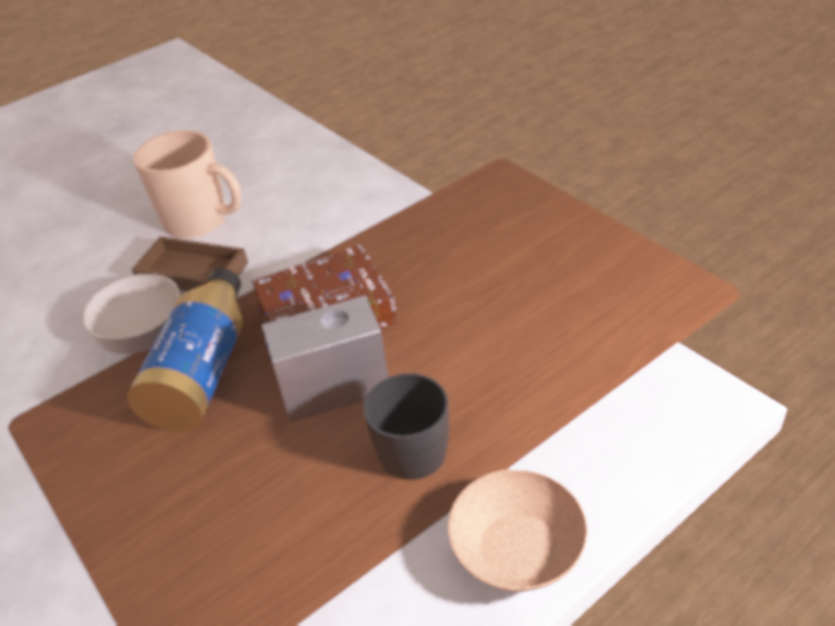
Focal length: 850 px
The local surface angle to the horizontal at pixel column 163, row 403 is 90°.
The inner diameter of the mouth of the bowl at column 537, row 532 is 8.9 centimetres.
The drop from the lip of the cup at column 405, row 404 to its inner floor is 5.1 centimetres.
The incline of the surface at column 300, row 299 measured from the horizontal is 0°.
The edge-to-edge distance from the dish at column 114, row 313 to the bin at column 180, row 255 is 0.8 centimetres.
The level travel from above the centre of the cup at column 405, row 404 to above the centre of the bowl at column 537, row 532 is 11.5 centimetres.
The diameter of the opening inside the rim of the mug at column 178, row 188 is 7.0 centimetres.
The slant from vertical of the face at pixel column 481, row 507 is 44°.
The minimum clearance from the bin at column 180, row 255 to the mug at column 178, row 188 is 2.0 centimetres.
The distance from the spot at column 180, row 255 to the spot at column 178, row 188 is 6.8 centimetres.
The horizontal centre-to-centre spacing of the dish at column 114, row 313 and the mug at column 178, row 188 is 16.3 centimetres.
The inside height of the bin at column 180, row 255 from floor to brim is 1.4 centimetres.
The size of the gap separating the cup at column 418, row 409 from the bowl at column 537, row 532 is 3.9 centimetres.
